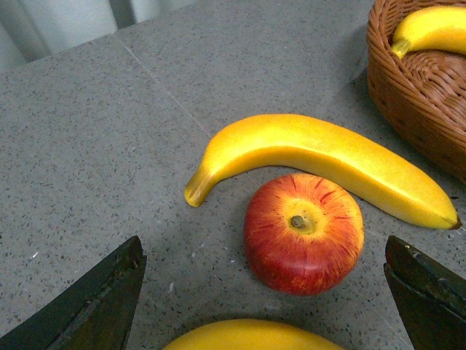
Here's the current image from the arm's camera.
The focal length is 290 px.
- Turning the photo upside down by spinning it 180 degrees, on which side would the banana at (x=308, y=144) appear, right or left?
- left
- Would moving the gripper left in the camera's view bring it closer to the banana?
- no
